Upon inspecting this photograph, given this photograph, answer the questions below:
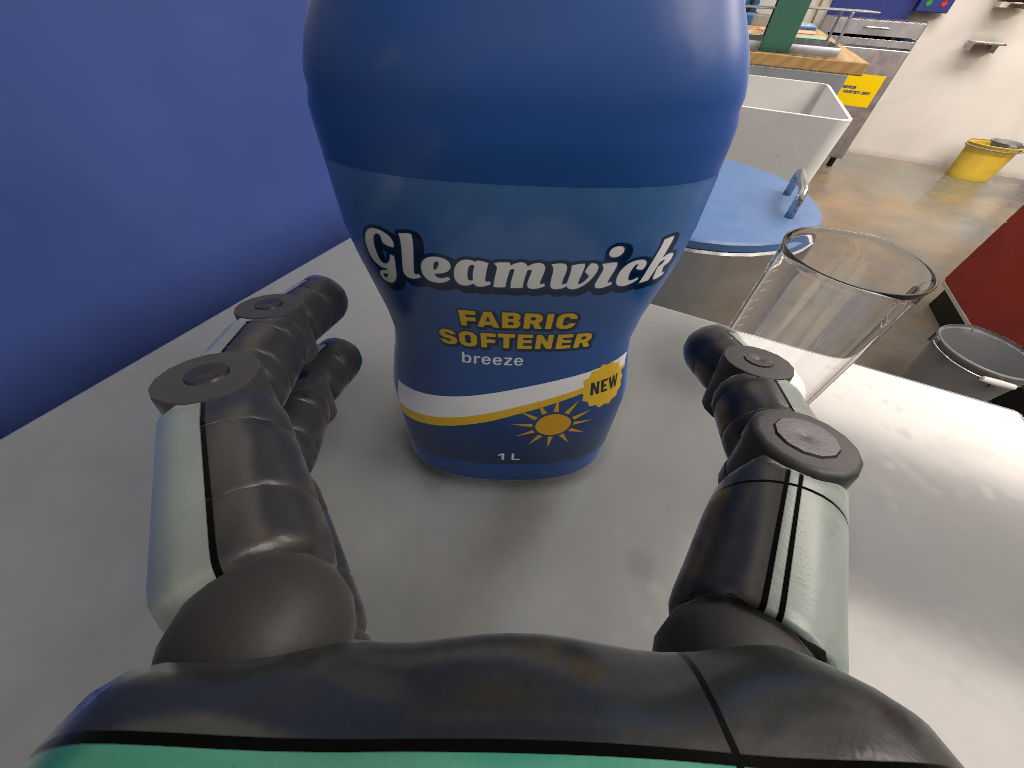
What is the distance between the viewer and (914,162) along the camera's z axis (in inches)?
139.98

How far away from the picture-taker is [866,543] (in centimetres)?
18.5

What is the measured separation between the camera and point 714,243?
1.557ft

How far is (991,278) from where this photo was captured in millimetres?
1574

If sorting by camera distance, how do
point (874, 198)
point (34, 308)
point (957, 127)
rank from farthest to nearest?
1. point (957, 127)
2. point (874, 198)
3. point (34, 308)

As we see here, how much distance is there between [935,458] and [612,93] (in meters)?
0.302

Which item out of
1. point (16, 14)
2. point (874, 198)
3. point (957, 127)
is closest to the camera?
point (16, 14)

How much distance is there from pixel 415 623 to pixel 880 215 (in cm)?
393.4

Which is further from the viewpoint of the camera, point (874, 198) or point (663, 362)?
point (874, 198)

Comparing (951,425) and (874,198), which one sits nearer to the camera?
(951,425)

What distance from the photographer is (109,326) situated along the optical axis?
0.832ft

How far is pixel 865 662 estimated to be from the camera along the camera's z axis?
0.152 m

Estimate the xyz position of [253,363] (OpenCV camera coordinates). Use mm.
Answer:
(-52, -4, 72)

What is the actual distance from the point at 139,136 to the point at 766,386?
376mm

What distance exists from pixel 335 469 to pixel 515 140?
0.187 metres

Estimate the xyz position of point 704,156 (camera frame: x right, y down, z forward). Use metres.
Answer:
(0.046, -0.054, 0.086)

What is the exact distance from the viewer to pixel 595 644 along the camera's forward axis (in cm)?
3.9

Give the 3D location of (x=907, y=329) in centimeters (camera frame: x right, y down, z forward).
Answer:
(189.8, -26.2, 172.3)

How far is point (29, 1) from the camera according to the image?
18.2cm

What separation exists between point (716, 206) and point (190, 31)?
613mm

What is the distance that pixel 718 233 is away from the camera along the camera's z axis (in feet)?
1.603

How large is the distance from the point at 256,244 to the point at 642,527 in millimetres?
385

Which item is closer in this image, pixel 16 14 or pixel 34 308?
pixel 16 14
